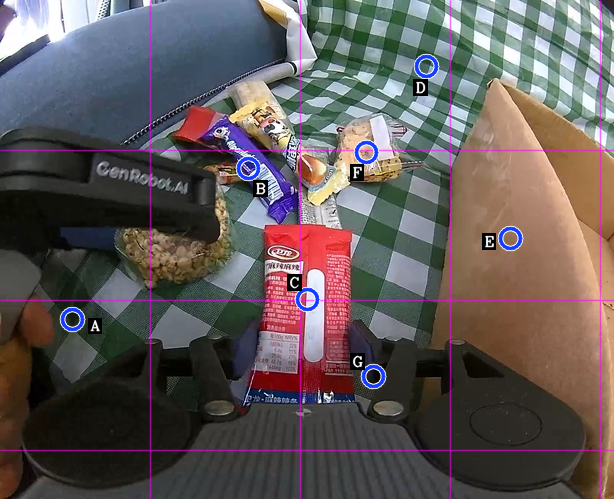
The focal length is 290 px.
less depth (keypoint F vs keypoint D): Keypoint F
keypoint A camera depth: 0.157 m
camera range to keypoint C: 0.154 m
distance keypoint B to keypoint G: 0.196 m
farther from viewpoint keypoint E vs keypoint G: Keypoint E
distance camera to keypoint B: 0.232 m
